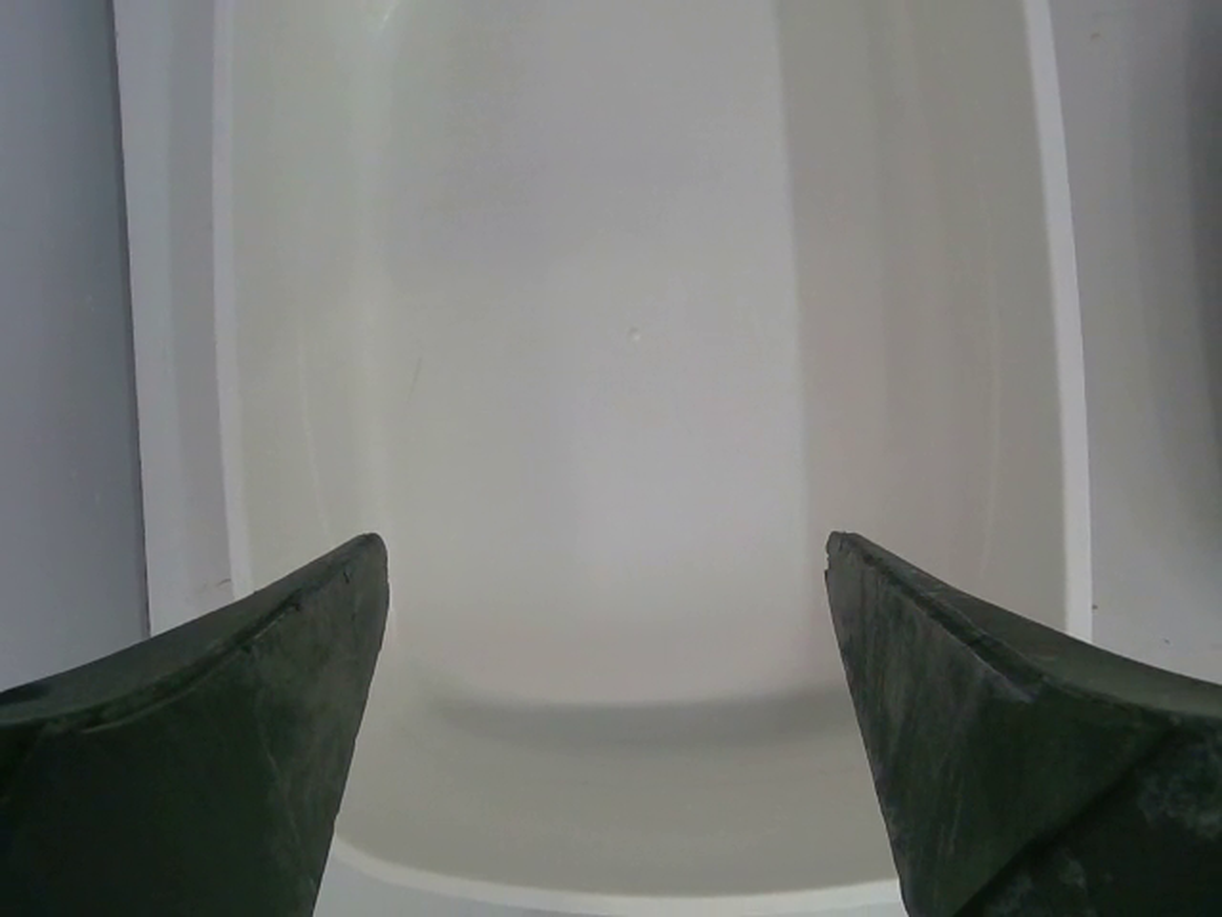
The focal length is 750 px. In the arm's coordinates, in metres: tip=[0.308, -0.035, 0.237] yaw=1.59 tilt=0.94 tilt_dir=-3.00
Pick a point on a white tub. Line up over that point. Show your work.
White tub: at (163, 287)
Spot straight below the gripper: (684, 520)
Error right in the image: about -0.294 m
Error up in the image: about 0.133 m
Image right, in the arm's axes = (cos(yaw), sin(yaw)) = (cos(1.59), sin(1.59)) = (-0.019, 1.000)
Image up, in the arm's axes = (-sin(yaw), cos(yaw)) = (-1.000, -0.019)
Move = error right * image right + error up * image up = -0.294 * (-0.019, 1.000) + 0.133 * (-1.000, -0.019) = (-0.127, -0.297) m
New position = tip + move = (0.308, -0.035) + (-0.127, -0.297) = (0.181, -0.332) m
Length of the move = sqrt((-0.127)^2 + (-0.297)^2) = 0.323 m
Lined up before the move (within 0.02 m)? 0.323 >= 0.02, so no
